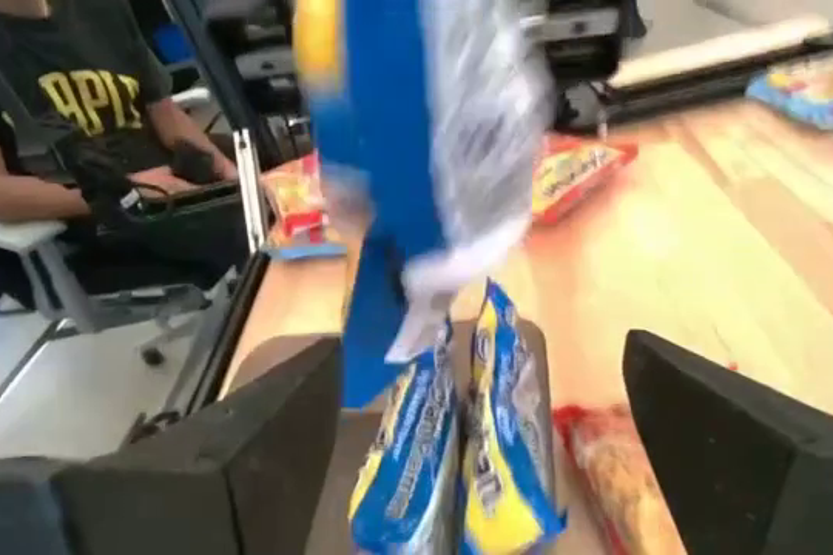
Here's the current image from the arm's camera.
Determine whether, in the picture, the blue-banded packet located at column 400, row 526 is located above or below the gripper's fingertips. Below.
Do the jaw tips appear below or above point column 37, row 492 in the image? Above.
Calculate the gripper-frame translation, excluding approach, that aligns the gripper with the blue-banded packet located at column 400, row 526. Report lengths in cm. Left: 2.3 cm; down: 10.8 cm.
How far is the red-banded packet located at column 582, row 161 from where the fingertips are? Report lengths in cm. About 43.9 cm.
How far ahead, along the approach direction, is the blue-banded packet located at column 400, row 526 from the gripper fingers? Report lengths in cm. About 5.6 cm.
